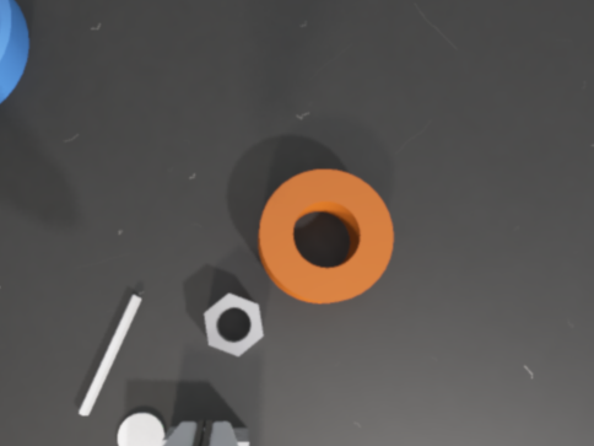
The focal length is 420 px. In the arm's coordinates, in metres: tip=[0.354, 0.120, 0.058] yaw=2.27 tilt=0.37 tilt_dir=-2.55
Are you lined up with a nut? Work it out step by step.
Nut: pixel (225, 344)
Going straight down, the gripper lands at: (219, 394)
Error right in the image ≈ 0.004 m
Error up in the image ≈ 0.025 m
Image right, in the arm's axes = (cos(yaw), sin(yaw)) = (cos(2.27), sin(2.27)) = (-0.644, 0.765)
Image up, in the arm's axes = (-sin(yaw), cos(yaw)) = (-0.765, -0.644)
Move = error right × image right + error up × image up = 0.004 × (-0.644, 0.765) + 0.025 × (-0.765, -0.644) = (-0.022, -0.013) m
Target = tip + move = (0.354, 0.120) + (-0.022, -0.013) = (0.332, 0.107) m
Distance to move = √((-0.022)² + (-0.013)²) = 0.026 m
Lined up (within 0.02 m)? 0.026 ≥ 0.02, so no
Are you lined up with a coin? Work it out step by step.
Coin: pixel (140, 436)
Going straight down, the gripper lands at: (219, 394)
Error right in the image ≈ -0.037 m
Error up in the image ≈ -0.018 m
Image right, in the arm's axes = (cos(yaw), sin(yaw)) = (cos(2.27), sin(2.27)) = (-0.644, 0.765)
Image up, in the arm's axes = (-sin(yaw), cos(yaw)) = (-0.765, -0.644)
Move = error right × image right + error up × image up = -0.037 × (-0.644, 0.765) + (-0.018) × (-0.765, -0.644) = (0.038, -0.017) m
Target = tip + move = (0.354, 0.120) + (0.038, -0.017) = (0.392, 0.103) m
Distance to move = √(0.038² + (-0.017)²) = 0.042 m
Lined up (within 0.02 m)? 0.042 ≥ 0.02, so no
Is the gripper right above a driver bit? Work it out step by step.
Driver bit: pixel (109, 355)
Going straight down, the gripper lands at: (219, 394)
Error right in the image ≈ -0.052 m
Error up in the image ≈ 0.020 m
Image right, in the arm's axes = (cos(yaw), sin(yaw)) = (cos(2.27), sin(2.27)) = (-0.644, 0.765)
Image up, in the arm's axes = (-sin(yaw), cos(yaw)) = (-0.765, -0.644)
Move = error right × image right + error up × image up = -0.052 × (-0.644, 0.765) + 0.020 × (-0.765, -0.644) = (0.018, -0.053) m
Target = tip + move = (0.354, 0.120) + (0.018, -0.053) = (0.372, 0.067) m
Distance to move = √(0.018² + (-0.053)²) = 0.056 m
Lined up (within 0.02 m)? 0.056 ≥ 0.02, so no
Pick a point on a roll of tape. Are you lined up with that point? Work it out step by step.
Roll of tape: pixel (354, 215)
Going straight down, the gripper lands at: (219, 394)
Error right in the image ≈ 0.066 m
Error up in the image ≈ 0.084 m
Image right, in the arm's axes = (cos(yaw), sin(yaw)) = (cos(2.27), sin(2.27)) = (-0.644, 0.765)
Image up, in the arm's axes = (-sin(yaw), cos(yaw)) = (-0.765, -0.644)
Move = error right × image right + error up × image up = 0.066 × (-0.644, 0.765) + 0.084 × (-0.765, -0.644) = (-0.107, -0.004) m
Target = tip + move = (0.354, 0.120) + (-0.107, -0.004) = (0.247, 0.116) m
Distance to move = √((-0.107)² + (-0.004)²) = 0.107 m
Lined up (within 0.02 m)? 0.107 ≥ 0.02, so no
